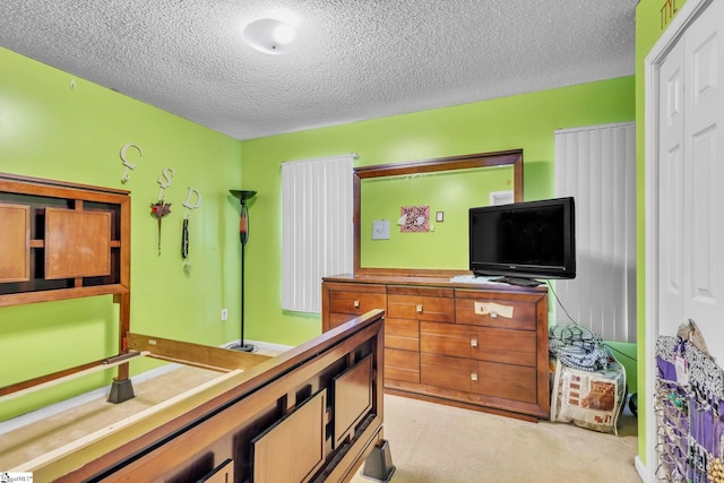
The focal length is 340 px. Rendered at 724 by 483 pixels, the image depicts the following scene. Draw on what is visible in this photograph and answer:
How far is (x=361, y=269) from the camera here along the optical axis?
3.42 metres

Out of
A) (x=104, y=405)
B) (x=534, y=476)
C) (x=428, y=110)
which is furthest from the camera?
(x=428, y=110)

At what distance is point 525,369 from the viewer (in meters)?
2.33

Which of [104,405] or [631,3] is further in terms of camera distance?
[104,405]

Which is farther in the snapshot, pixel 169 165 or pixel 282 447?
pixel 169 165

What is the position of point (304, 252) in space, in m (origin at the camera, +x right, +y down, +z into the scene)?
(-0.62, 0.12, 3.72)

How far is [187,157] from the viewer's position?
341 centimetres

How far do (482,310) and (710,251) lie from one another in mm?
1363

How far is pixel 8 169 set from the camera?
221 cm

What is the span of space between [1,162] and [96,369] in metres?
1.46

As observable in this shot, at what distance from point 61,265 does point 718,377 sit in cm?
327

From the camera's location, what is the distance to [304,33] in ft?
6.68

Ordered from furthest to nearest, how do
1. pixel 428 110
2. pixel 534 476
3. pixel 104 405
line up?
pixel 428 110 → pixel 104 405 → pixel 534 476

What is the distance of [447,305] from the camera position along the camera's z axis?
256 centimetres

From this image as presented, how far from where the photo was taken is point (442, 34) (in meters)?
2.05

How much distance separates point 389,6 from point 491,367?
2361mm

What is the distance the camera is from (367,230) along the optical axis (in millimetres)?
3459

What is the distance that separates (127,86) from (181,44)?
0.93 meters

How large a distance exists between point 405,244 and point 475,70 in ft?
5.13

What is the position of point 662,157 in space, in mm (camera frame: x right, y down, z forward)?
(1410, -393, 1598)

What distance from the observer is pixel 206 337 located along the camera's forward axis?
3605 millimetres

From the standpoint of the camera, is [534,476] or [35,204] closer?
[534,476]

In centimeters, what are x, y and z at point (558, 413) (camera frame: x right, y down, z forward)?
(132, 116, 229)
